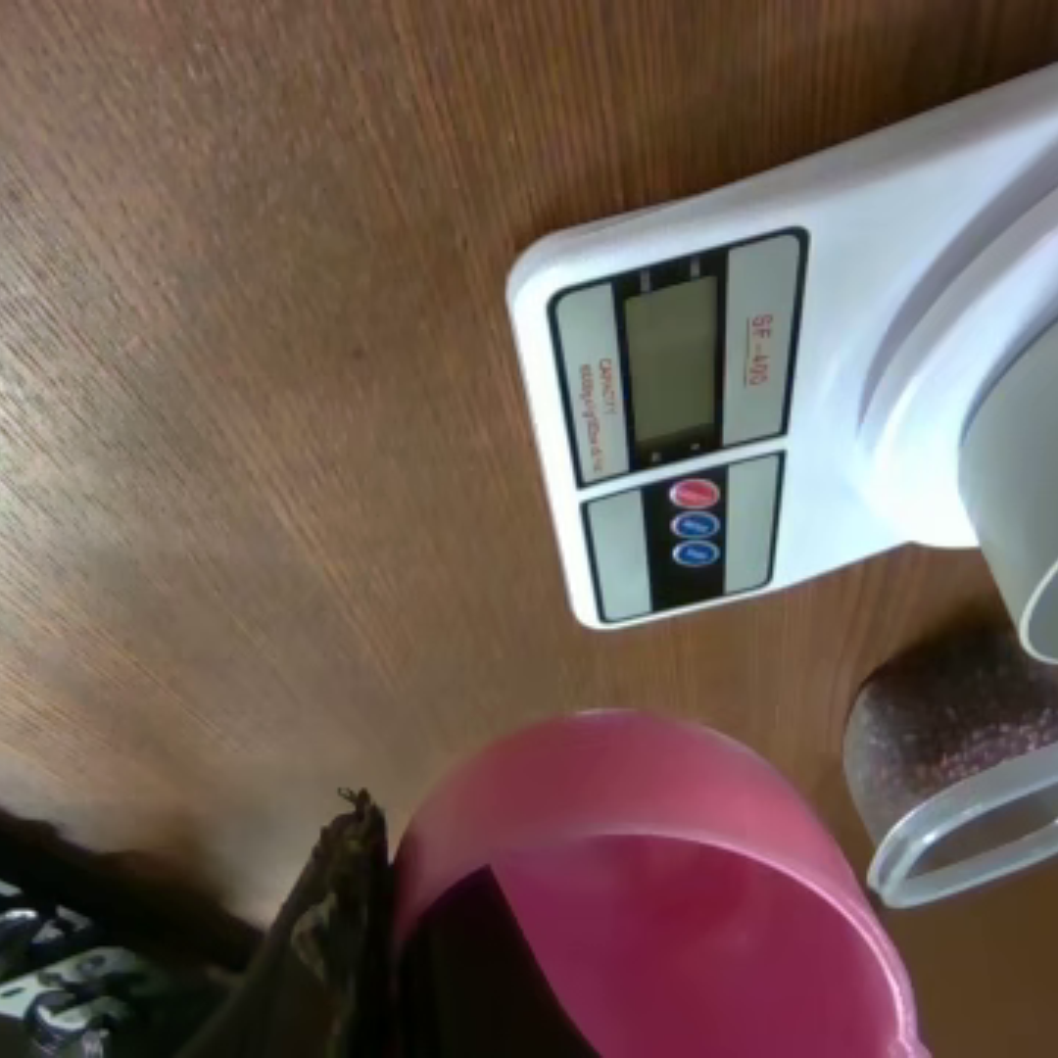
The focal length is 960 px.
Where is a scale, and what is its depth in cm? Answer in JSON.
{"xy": [983, 336], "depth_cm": 21.5}
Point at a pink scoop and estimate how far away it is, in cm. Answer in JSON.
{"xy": [715, 950], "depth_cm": 10.2}
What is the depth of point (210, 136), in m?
0.175
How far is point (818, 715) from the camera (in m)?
0.467
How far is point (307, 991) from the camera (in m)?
0.061
